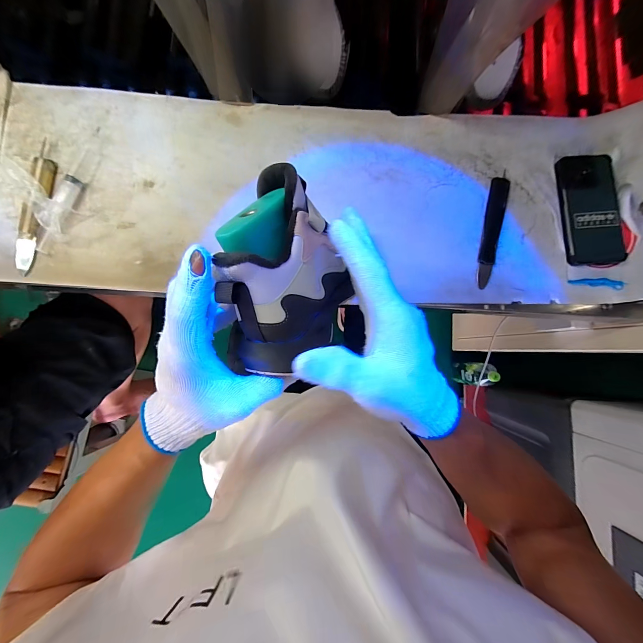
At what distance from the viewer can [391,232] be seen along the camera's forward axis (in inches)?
17.78

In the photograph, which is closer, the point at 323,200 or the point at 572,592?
the point at 572,592

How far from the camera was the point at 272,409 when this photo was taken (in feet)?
1.628

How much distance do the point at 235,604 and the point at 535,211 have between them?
60.0cm

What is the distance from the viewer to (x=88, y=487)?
0.291 metres

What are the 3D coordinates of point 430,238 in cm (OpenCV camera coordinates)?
(16.5, -12.6, 44.7)

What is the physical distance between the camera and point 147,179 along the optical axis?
433 mm

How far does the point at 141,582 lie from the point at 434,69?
673mm

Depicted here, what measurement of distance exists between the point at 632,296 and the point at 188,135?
27.47 inches

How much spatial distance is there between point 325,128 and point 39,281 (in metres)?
0.473

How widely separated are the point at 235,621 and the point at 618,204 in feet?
2.220

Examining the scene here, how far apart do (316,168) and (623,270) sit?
489mm

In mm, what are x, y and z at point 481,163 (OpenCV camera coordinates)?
(248, -244, 454)

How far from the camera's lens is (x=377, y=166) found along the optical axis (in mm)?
447

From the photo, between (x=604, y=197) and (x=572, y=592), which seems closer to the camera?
(x=572, y=592)

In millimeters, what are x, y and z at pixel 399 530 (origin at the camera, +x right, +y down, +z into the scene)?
(76, 203, 286)

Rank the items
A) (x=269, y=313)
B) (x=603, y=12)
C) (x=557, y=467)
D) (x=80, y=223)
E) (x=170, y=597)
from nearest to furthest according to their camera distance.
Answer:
(x=269, y=313) < (x=170, y=597) < (x=80, y=223) < (x=603, y=12) < (x=557, y=467)

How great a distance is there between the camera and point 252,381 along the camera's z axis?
264 millimetres

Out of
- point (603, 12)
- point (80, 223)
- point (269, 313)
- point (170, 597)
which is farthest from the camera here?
point (603, 12)

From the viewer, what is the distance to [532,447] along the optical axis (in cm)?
81.9

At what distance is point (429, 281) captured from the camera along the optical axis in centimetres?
44.5

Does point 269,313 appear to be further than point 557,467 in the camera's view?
No

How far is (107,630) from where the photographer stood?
0.782 feet
